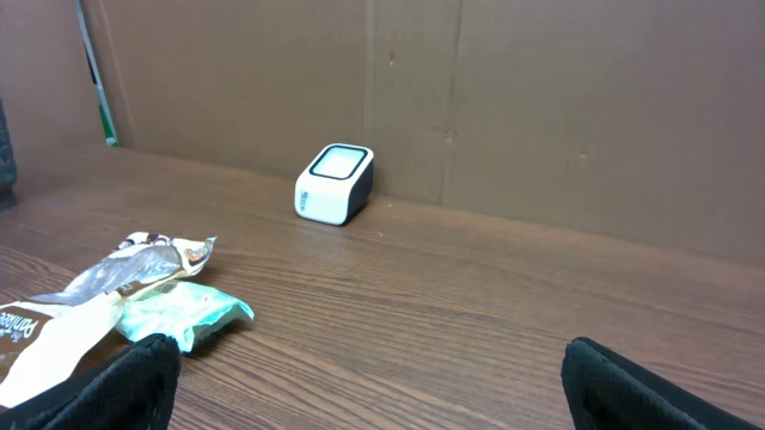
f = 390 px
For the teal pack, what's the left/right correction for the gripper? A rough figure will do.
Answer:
Around 173 millimeters left.
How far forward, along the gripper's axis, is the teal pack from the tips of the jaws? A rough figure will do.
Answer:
Roughly 204 millimeters.
